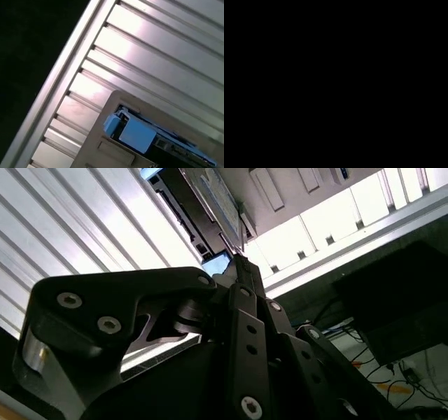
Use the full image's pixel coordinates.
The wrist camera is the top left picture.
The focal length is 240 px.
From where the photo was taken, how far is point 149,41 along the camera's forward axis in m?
0.36

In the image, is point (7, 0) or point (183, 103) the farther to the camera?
point (7, 0)

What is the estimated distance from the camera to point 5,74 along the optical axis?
1.22m

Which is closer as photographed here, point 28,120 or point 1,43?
point 28,120

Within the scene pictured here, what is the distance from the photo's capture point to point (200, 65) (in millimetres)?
353

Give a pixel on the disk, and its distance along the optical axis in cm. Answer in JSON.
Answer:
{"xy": [161, 144], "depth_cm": 20.3}

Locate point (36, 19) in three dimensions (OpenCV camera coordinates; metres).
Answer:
(-0.372, -0.321, 1.214)

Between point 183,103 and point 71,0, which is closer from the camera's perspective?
point 183,103

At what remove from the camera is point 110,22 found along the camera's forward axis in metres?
0.37

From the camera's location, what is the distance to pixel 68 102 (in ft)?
1.21

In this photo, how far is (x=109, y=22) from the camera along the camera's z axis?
1.205 feet

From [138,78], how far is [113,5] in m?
0.12

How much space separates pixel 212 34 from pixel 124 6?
0.14 meters

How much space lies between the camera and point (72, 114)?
1.203ft

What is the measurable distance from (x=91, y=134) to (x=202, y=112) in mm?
172

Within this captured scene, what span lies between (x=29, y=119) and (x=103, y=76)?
13.0 cm

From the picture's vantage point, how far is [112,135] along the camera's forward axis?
0.671ft

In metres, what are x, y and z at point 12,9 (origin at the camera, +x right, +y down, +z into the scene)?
(-0.498, -0.374, 1.229)
